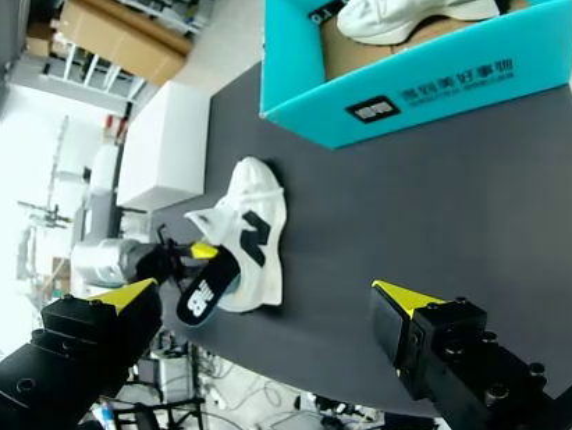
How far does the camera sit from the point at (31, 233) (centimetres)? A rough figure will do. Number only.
135
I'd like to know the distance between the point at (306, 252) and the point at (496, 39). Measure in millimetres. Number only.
409
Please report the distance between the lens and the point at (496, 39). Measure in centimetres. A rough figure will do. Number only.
18
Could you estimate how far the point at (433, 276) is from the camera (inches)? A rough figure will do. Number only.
13
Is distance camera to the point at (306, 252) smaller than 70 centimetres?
yes
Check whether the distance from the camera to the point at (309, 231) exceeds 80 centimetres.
no
